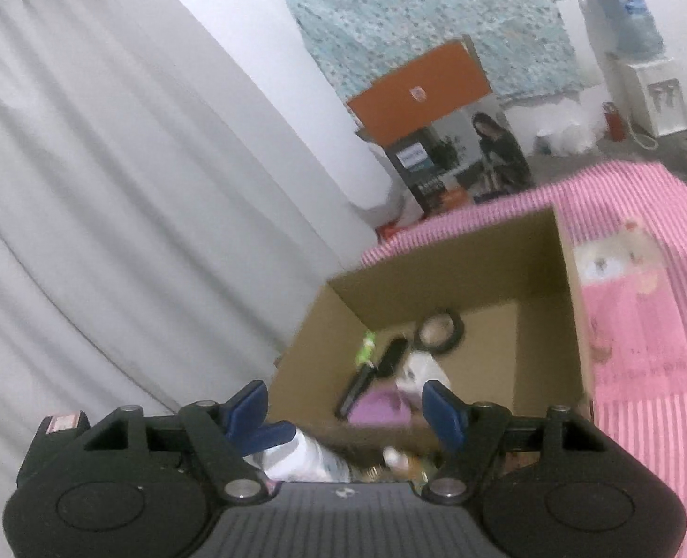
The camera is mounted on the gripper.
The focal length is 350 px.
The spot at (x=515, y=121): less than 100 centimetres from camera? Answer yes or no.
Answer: no
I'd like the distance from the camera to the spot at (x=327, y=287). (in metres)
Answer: 0.48 metres.
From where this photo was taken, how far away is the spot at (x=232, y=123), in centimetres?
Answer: Its depth is about 142 centimetres.
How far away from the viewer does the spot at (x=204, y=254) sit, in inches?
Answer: 51 inches.
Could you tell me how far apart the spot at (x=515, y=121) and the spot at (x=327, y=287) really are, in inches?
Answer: Roughly 62 inches in a straight line.
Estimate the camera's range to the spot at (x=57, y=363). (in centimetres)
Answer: It's 83 centimetres away.
